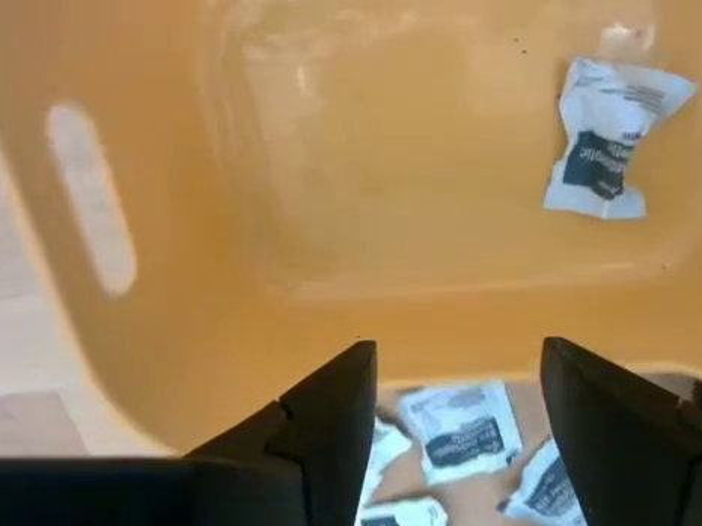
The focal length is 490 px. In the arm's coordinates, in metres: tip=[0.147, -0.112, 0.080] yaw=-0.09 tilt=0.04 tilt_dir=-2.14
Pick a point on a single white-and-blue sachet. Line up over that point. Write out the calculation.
Single white-and-blue sachet: at (606, 134)
Going straight down, the gripper lands at: (444, 237)
Gap right in the image ≈ 0.055 m
Gap up in the image ≈ 0.038 m
Image right, in the arm's axes = (cos(yaw), sin(yaw)) = (cos(-0.09), sin(-0.09)) = (0.996, -0.090)
Image up, in the arm's axes = (-sin(yaw), cos(yaw)) = (0.090, 0.996)
Move = gap right * image right + gap up * image up = 0.055 * (0.996, -0.090) + 0.038 * (0.090, 0.996) = (0.058, 0.033) m
Goal = tip + move = (0.147, -0.112) + (0.058, 0.033) = (0.205, -0.079) m
Length of the move = sqrt(0.058^2 + 0.033^2) = 0.067 m
Lined up to begin with (within 0.02 m)? 0.067 >= 0.02, so no
